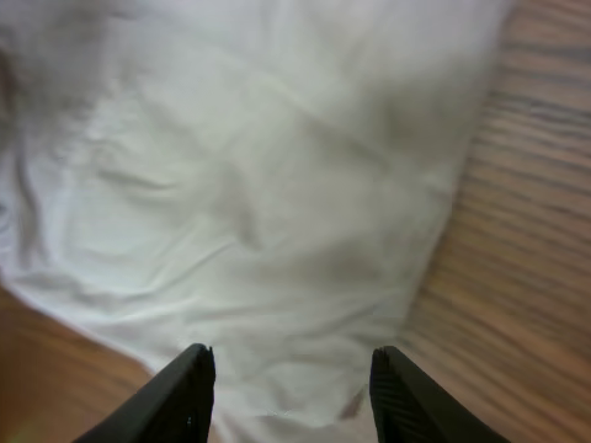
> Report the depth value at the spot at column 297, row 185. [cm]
21.4
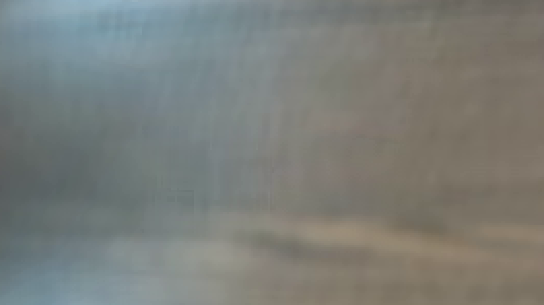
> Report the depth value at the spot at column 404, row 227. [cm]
25.6
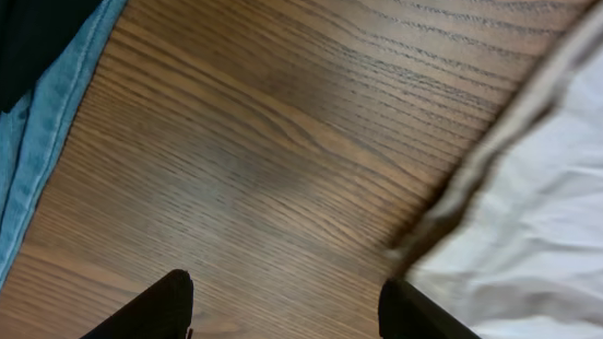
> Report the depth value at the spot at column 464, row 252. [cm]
22.9
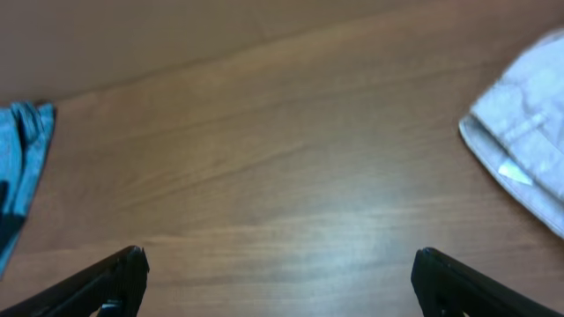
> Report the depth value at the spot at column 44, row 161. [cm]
64.0
